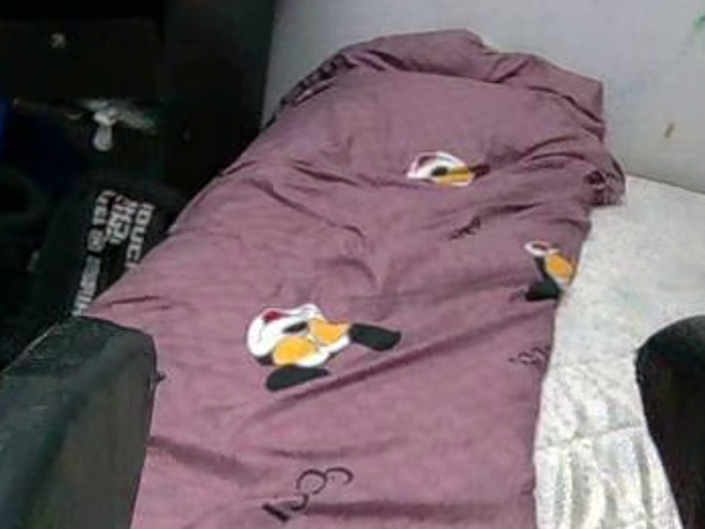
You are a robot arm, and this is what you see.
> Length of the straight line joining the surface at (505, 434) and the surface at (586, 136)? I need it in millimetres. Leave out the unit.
641
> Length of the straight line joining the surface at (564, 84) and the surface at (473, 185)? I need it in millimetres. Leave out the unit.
296
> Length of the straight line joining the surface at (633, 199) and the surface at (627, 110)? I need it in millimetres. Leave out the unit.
163
